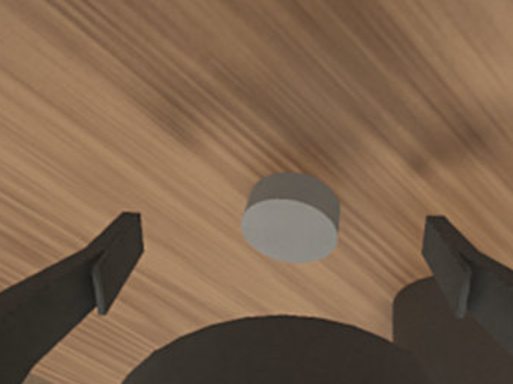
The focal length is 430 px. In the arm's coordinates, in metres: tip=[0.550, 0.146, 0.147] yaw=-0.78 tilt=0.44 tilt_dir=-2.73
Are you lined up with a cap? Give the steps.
Cap: at (292, 218)
Spot straight below the gripper: (306, 136)
Error right in the image ≈ -0.002 m
Error up in the image ≈ -0.032 m
Image right, in the arm's axes = (cos(yaw), sin(yaw)) = (cos(-0.78), sin(-0.78)) = (0.711, -0.703)
Image up, in the arm's axes = (-sin(yaw), cos(yaw)) = (0.703, 0.711)
Move = error right × image right + error up × image up = -0.002 × (0.711, -0.703) + (-0.032) × (0.703, 0.711) = (-0.024, -0.021) m
Target = tip + move = (0.550, 0.146) + (-0.024, -0.021) = (0.526, 0.125) m
Length of the move = √((-0.024)² + (-0.021)²) = 0.032 m
Lined up (within 0.02 m)? 0.032 ≥ 0.02, so no
